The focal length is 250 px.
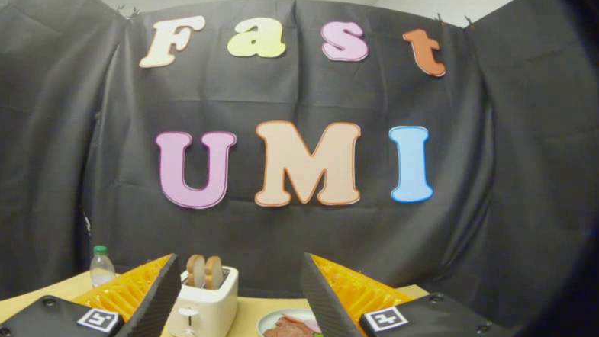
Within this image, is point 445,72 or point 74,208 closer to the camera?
point 74,208

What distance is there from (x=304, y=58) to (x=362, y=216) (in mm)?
674

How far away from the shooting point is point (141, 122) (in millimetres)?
774

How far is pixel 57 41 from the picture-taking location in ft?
1.609

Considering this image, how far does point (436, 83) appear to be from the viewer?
2.834 ft

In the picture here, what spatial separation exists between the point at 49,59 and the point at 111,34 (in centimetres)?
37.1

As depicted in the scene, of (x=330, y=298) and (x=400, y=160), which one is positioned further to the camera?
(x=400, y=160)

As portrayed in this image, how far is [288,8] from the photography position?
867 millimetres

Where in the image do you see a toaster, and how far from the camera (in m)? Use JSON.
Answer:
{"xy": [207, 312], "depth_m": 0.375}

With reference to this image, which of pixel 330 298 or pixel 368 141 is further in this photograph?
pixel 368 141

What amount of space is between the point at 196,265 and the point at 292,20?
1036 mm

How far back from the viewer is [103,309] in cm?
6.1

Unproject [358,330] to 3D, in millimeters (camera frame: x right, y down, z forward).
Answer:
(26, 68, 72)

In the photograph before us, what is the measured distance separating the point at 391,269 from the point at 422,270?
0.147 meters

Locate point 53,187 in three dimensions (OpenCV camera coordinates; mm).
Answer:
(-868, 94, 566)

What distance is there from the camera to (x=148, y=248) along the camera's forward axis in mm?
730

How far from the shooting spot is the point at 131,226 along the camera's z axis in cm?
73.1

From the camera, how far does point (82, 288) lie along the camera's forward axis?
43.1 centimetres
